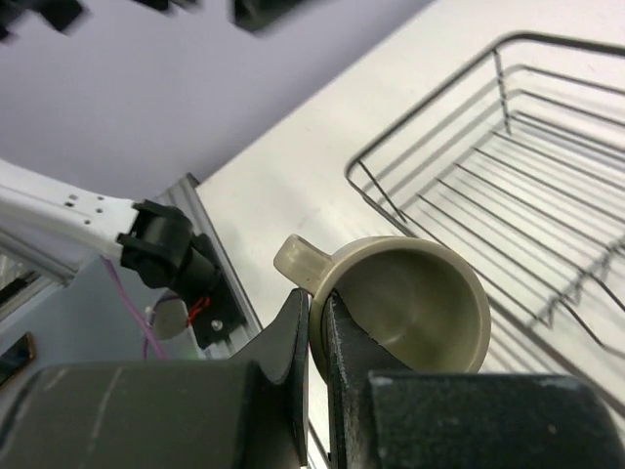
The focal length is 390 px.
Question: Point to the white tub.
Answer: not found

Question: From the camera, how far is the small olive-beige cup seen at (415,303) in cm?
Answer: 17.4 centimetres

